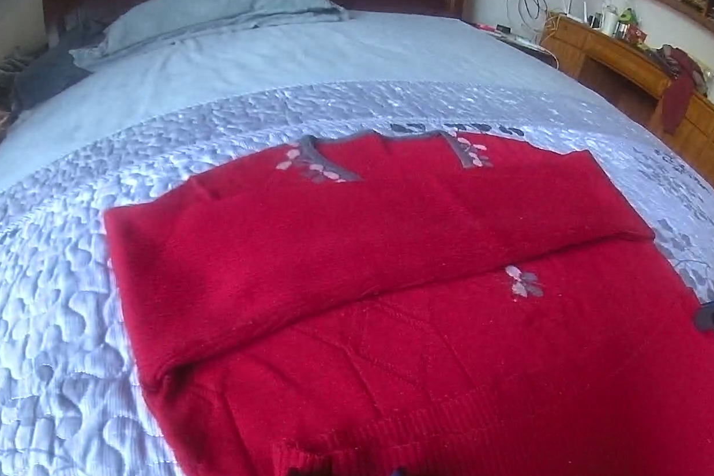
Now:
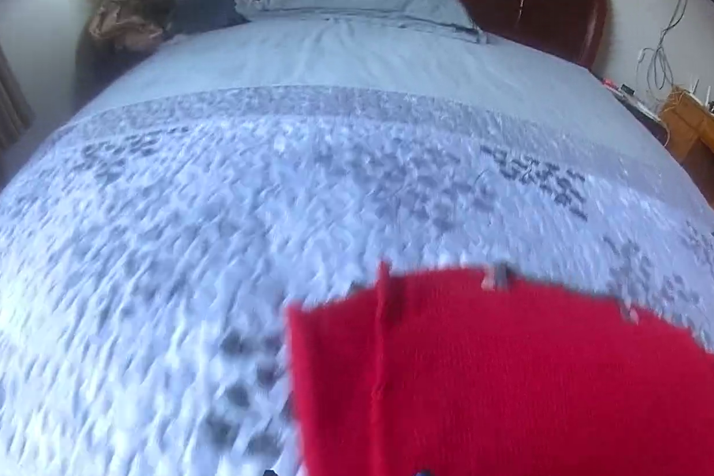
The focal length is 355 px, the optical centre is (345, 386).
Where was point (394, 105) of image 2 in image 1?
[265, 108]
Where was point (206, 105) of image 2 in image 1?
[38, 188]
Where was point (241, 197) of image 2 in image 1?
[78, 320]
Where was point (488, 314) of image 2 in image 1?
[519, 409]
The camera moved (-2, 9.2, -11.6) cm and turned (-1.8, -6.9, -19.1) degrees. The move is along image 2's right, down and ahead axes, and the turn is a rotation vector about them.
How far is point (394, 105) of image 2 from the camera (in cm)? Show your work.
In image 1: (265, 108)
Lens distortion: too large to triangulate
Estimated depth ≈ 43.6 cm
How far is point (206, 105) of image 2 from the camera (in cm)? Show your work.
In image 1: (38, 188)
Lens distortion: too large to triangulate
Estimated depth ≈ 40.1 cm
